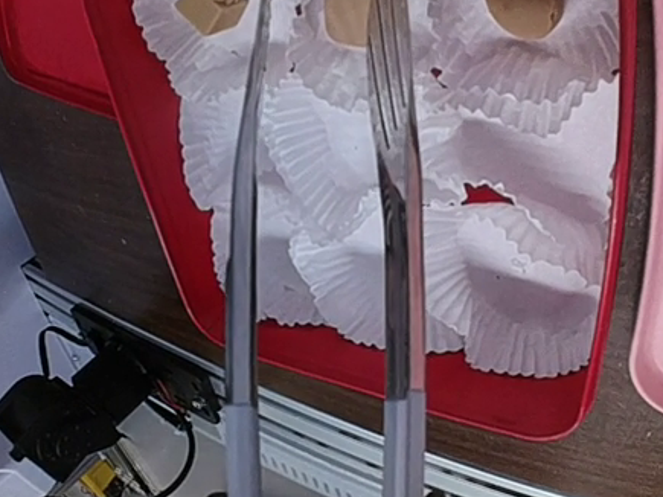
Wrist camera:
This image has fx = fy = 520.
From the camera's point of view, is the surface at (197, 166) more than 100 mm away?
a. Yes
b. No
a.
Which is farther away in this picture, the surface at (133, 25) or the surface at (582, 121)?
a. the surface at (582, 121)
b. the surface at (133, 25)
b.
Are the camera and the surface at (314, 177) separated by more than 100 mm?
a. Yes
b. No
a.
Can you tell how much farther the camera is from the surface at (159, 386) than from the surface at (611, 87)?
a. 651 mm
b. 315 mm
b.
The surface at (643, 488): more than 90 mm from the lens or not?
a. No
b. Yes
b.
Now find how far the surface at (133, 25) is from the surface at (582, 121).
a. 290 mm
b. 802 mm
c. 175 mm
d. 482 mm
c.
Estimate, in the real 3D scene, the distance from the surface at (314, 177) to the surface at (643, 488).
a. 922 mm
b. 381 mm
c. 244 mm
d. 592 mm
c.
